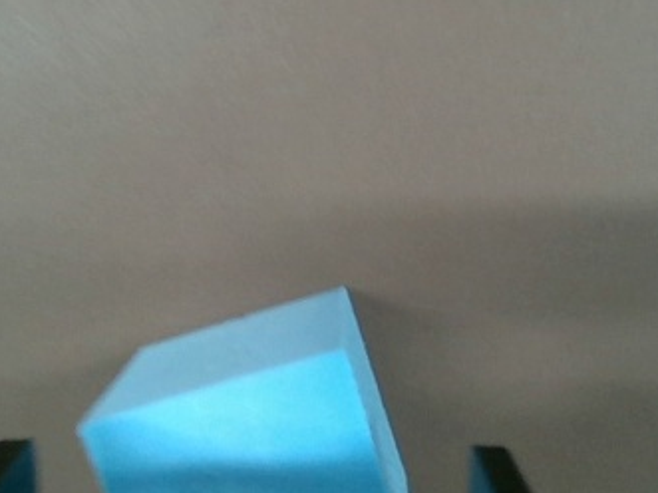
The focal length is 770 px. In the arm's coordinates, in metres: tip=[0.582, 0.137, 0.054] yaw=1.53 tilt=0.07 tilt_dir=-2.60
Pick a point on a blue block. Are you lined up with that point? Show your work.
Blue block: pixel (257, 492)
Going straight down, the gripper lands at: (260, 466)
Gap right in the image ≈ 0.000 m
Gap up in the image ≈ -0.002 m
Image right, in the arm's axes = (cos(yaw), sin(yaw)) = (cos(1.53), sin(1.53)) = (0.041, 0.999)
Image up, in the arm's axes = (-sin(yaw), cos(yaw)) = (-0.999, 0.041)
Move = gap right × image right + gap up × image up = 0.000 × (0.041, 0.999) + (-0.002) × (-0.999, 0.041) = (0.002, 0.000) m
Goal = tip + move = (0.582, 0.137) + (0.002, 0.000) = (0.584, 0.137) m
Distance to move = √(0.002² + 0.000²) = 0.002 m
Lined up (within 0.02 m)? 0.002 < 0.02, so yes
